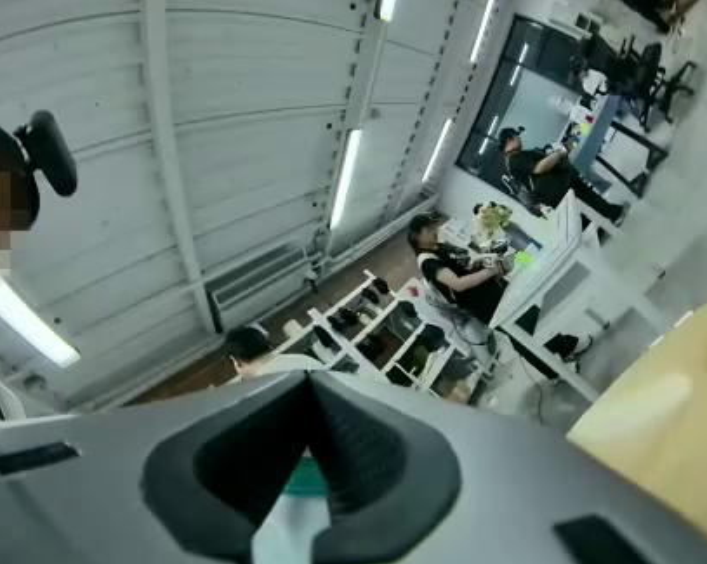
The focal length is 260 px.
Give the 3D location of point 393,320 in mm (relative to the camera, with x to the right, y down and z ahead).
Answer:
(535, 512, 3564)

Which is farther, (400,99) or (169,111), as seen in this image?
(400,99)

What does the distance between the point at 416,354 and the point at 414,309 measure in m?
0.533

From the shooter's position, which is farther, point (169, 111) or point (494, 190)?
point (494, 190)

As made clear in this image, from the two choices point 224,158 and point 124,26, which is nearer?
point 124,26

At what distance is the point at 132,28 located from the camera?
0.693 meters

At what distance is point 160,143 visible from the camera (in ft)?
3.838

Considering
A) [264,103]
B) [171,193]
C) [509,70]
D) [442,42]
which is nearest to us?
[171,193]

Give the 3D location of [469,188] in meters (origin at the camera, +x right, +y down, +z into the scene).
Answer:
(2.397, -1.816, 4.970)

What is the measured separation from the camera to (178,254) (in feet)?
6.808

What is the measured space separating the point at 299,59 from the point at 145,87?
4.115 ft

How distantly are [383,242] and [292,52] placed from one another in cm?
360.9

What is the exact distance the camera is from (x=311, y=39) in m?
1.573

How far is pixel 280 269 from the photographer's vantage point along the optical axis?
3.156m

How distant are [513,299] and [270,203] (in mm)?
2340

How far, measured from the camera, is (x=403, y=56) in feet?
8.190

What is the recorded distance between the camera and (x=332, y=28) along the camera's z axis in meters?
1.624

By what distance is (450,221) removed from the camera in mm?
5444

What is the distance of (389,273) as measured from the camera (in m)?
4.445

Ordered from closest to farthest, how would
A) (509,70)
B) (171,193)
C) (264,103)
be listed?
(171,193)
(264,103)
(509,70)

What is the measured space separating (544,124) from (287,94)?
4608 mm

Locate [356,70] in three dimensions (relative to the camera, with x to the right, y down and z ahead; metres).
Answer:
(0.106, -2.085, 2.115)

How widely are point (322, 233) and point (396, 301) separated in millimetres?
1394
